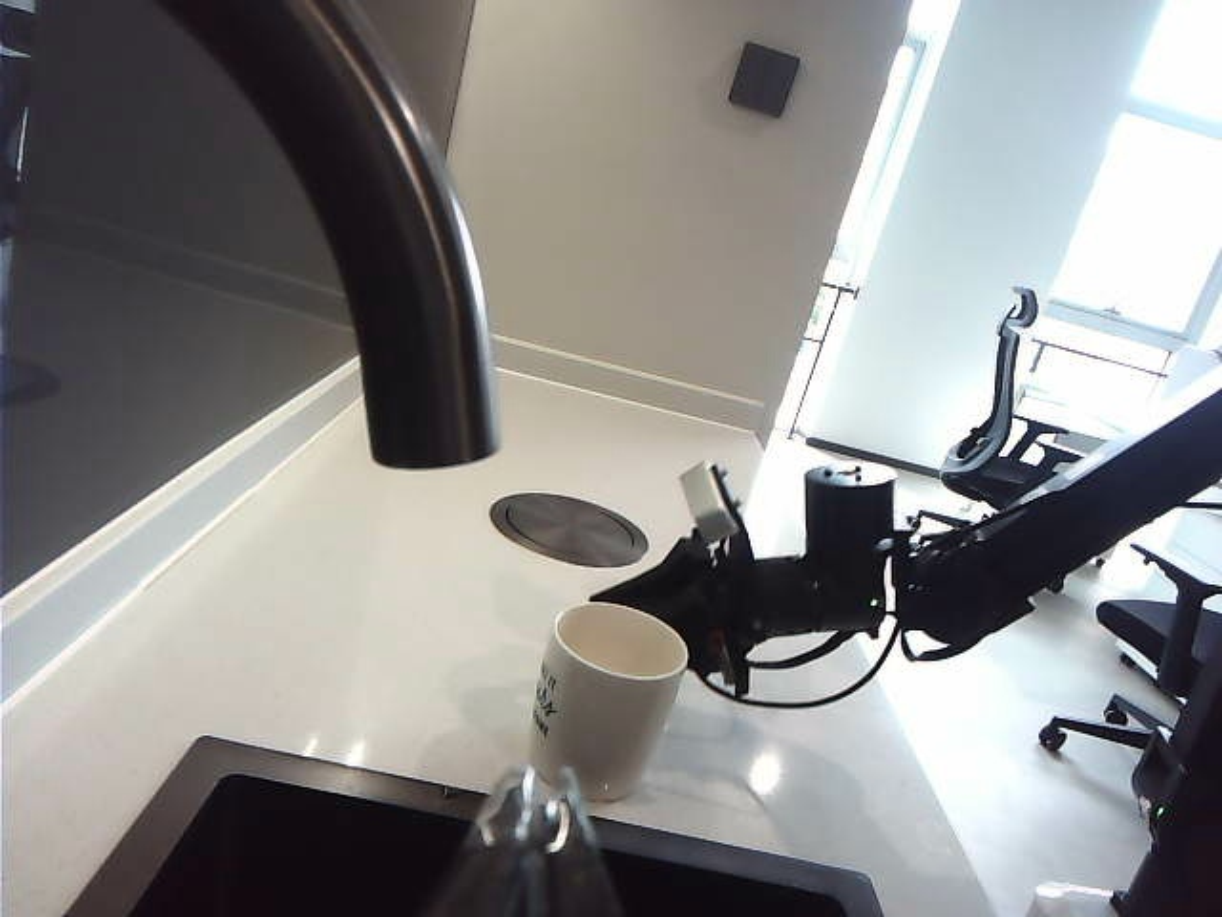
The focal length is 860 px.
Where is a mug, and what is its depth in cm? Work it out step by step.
Position in the image: (606, 700)
Opposite edges: (536, 676), (663, 725)
Span in the image = √((663 − 536)² + (725 − 676)²) = 136 px
Actual span ≈ 8.2 cm
Depth = focal length × actual span / span in the image = 860 × 8.2 / 136 = 51.9 cm
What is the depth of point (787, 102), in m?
1.298
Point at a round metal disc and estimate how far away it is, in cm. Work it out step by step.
Position in the image: (568, 528)
Opposite edges: (490, 507), (646, 552)
Span in the image = √((646 − 490)² + (552 − 507)²) = 162 px
Actual span ≈ 16.7 cm
Depth = focal length × actual span / span in the image = 860 × 16.7 / 162 = 88.7 cm
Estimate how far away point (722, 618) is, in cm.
58.7
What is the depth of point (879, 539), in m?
0.587
